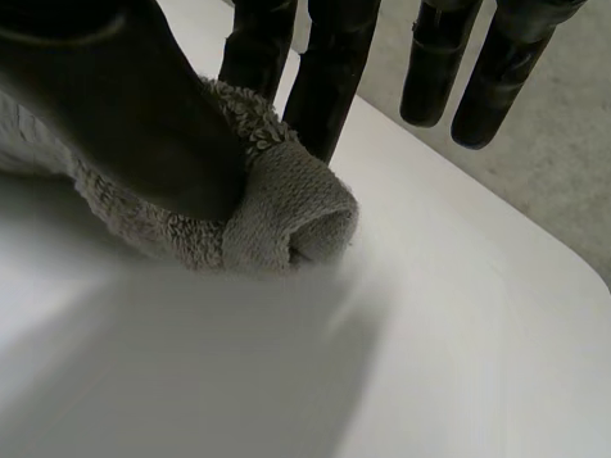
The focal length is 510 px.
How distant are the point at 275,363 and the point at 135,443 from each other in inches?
2.45

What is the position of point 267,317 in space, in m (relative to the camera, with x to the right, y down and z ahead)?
(-0.015, 0.035, 0.198)

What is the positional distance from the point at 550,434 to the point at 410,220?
0.540ft

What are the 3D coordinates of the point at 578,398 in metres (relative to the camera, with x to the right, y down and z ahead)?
(0.152, 0.095, 0.285)

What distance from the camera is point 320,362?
194mm

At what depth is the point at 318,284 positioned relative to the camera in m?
0.233

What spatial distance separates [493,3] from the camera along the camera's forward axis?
0.526 metres

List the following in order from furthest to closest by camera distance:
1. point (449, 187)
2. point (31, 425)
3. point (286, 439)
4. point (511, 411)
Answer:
point (449, 187), point (511, 411), point (286, 439), point (31, 425)

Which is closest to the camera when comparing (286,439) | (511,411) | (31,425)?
(31,425)

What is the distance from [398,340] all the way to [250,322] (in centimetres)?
7.7

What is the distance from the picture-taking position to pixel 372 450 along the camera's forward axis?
0.576 ft

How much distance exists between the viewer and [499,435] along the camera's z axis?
220mm

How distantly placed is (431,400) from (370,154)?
0.268 m

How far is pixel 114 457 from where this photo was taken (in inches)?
4.90

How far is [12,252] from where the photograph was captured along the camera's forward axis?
15.5cm

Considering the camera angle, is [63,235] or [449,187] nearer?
[63,235]

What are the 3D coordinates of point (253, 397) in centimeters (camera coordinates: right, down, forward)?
(-1.7, 5.6, 16.4)

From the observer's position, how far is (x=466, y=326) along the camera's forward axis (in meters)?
0.271

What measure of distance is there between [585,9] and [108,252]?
0.515 m

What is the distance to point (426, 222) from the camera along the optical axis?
1.230 ft

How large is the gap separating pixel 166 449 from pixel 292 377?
0.057m

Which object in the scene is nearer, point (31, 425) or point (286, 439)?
point (31, 425)

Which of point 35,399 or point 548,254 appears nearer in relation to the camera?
point 35,399
